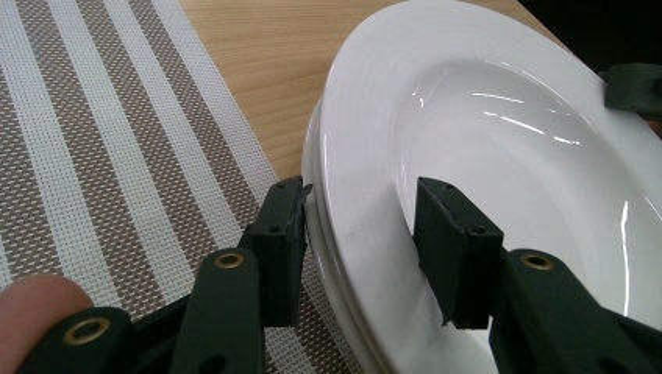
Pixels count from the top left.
nearest pick (the plate @ column 506, row 117, point column 241, row 169): Point column 241, row 169
point column 217, row 122 camera range: 15.7 cm
distance the plate @ column 506, row 117 to point column 478, row 25: 5.0 cm
point column 192, row 239/point column 506, row 176 closer to camera: Point column 192, row 239
line length point column 241, row 169 to point column 341, row 342: 8.2 cm
proximity winner point column 478, row 25 vs point column 155, row 178: Point column 155, row 178
point column 341, row 342 depth (from camera): 12.6 cm
Euclidean point column 192, row 239–point column 506, row 176: 15.4 cm
